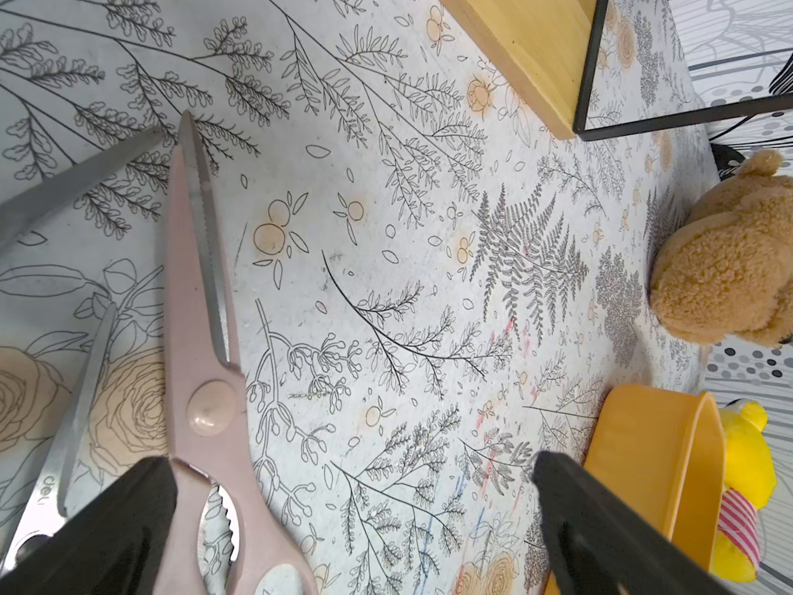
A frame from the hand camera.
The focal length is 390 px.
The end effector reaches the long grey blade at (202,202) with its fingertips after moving 46 mm to the left, 44 mm up and 56 mm forward.
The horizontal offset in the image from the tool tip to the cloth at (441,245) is 50 mm to the right.
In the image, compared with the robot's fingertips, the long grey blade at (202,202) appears higher.
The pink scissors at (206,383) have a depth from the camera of 126 mm.
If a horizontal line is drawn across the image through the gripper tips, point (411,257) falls above it.
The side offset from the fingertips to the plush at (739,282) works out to 346 mm to the right.
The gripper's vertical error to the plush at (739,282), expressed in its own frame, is 91 mm down.
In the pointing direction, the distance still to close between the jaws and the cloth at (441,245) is 122 mm.
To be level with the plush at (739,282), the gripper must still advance 232 mm.
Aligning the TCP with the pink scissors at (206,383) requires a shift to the left.
